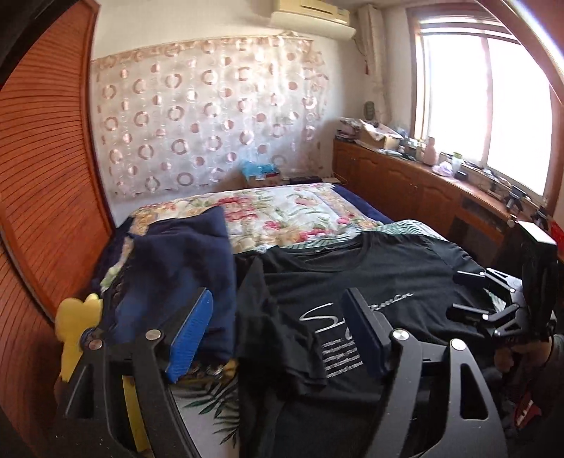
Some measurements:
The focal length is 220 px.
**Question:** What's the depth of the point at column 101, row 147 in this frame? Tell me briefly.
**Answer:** 1.4 meters from the camera.

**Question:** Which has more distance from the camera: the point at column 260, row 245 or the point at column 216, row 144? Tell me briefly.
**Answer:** I think the point at column 216, row 144.

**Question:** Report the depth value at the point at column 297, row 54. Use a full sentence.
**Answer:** The camera is 1.5 meters from the point at column 297, row 54.

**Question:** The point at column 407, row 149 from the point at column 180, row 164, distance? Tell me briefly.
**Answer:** Roughly 2.0 meters in a straight line.

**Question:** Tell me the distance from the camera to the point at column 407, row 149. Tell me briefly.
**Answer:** Depth: 1.6 meters.

